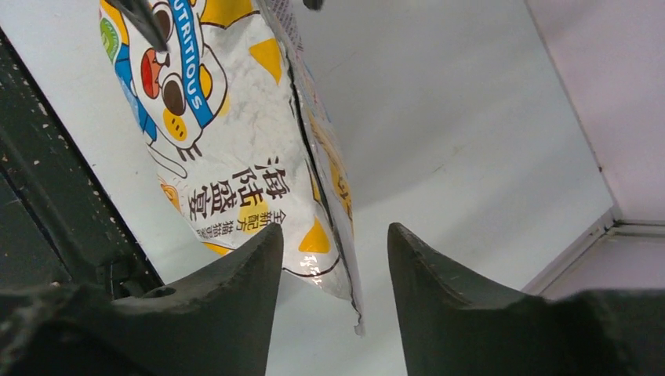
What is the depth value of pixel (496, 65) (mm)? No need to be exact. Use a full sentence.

From the look of it, pixel (496, 65) is 555 mm from the camera.

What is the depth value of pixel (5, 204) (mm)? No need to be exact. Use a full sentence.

From the look of it, pixel (5, 204) is 328 mm from the camera.

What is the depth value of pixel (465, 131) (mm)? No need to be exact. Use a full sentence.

From the look of it, pixel (465, 131) is 524 mm from the camera.

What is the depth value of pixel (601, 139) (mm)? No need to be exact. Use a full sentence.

From the look of it, pixel (601, 139) is 616 mm from the camera.

